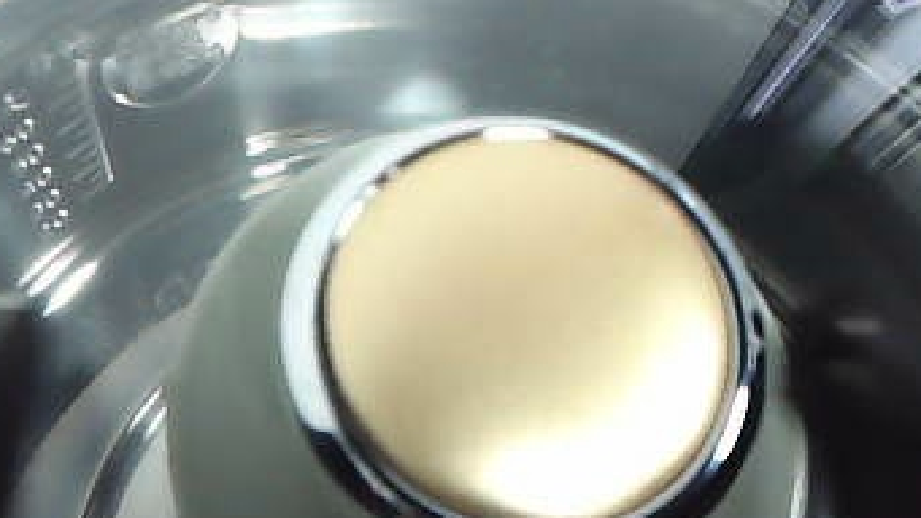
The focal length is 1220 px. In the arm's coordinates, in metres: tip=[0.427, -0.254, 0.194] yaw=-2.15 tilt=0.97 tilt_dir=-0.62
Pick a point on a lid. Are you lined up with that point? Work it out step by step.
Lid: at (52, 90)
Spot straight below the gripper: (416, 332)
Error right in the picture ≈ -0.058 m
Error up in the picture ≈ 0.063 m
Picture right, in the arm's axes = (cos(yaw), sin(yaw)) = (cos(-2.15), sin(-2.15)) = (-0.547, -0.837)
Picture up, in the arm's axes = (-sin(yaw), cos(yaw)) = (0.837, -0.547)
Move = error right × picture right + error up × picture up = -0.058 × (-0.547, -0.837) + 0.063 × (0.837, -0.547) = (0.084, 0.014) m
Goal = tip + move = (0.427, -0.254) + (0.084, 0.014) = (0.511, -0.240) m
Length of the move = √(0.084² + 0.014²) = 0.085 m
Lined up (within 0.02 m)? 0.085 ≥ 0.02, so no
